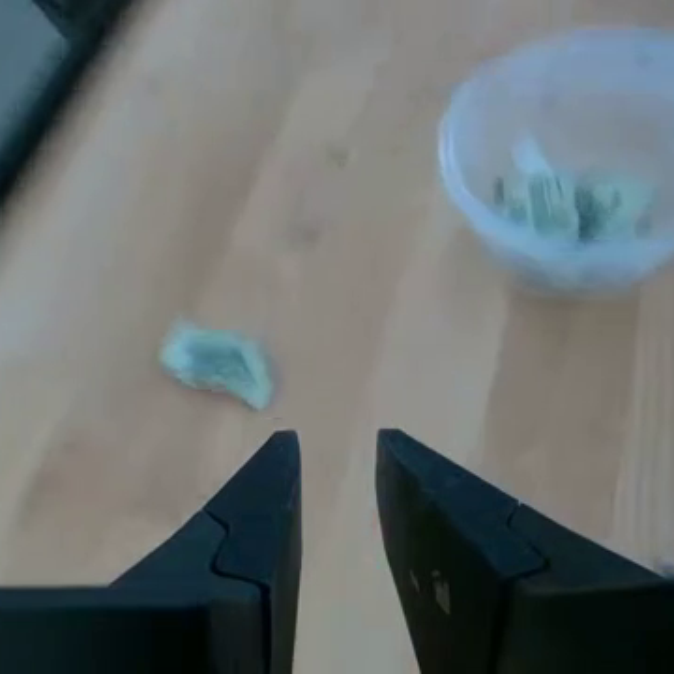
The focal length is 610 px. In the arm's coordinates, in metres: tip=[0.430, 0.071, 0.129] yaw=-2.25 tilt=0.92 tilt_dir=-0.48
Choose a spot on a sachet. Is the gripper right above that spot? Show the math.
Sachet: pixel (218, 362)
Spot straight below the gripper: (398, 578)
Error right in the image ~ -0.071 m
Error up in the image ~ 0.096 m
Image right, in the arm's axes = (cos(yaw), sin(yaw)) = (cos(-2.25), sin(-2.25)) = (-0.628, -0.778)
Image up, in the arm's axes = (-sin(yaw), cos(yaw)) = (0.778, -0.628)
Move = error right * image right + error up * image up = -0.071 * (-0.628, -0.778) + 0.096 * (0.778, -0.628) = (0.119, -0.005) m
Goal = tip + move = (0.430, 0.071) + (0.119, -0.005) = (0.549, 0.066) m
Distance to move = sqrt(0.119**2 + (-0.005)**2) = 0.119 m
Lined up (within 0.02 m)? 0.119 >= 0.02, so no
